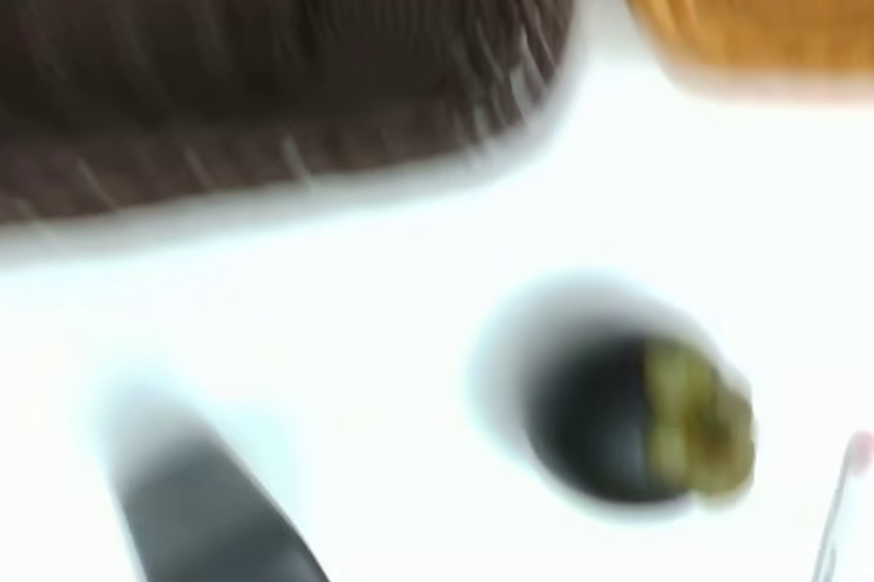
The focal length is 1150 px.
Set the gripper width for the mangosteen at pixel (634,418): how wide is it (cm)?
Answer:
6.2
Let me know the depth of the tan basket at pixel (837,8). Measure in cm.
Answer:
34.4
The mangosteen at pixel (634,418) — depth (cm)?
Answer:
31.1
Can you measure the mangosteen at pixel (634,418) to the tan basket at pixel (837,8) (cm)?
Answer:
14.2
